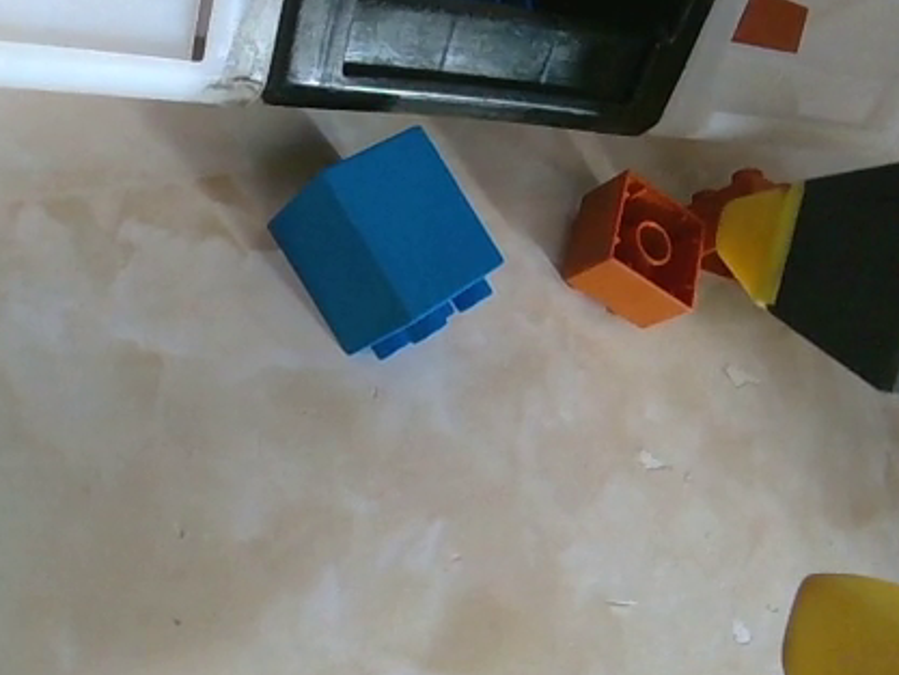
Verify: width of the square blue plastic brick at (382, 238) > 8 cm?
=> No.
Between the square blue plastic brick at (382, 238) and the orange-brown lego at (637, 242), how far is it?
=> Approx. 8.8 cm.
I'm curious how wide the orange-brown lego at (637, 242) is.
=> Approx. 3.8 cm.
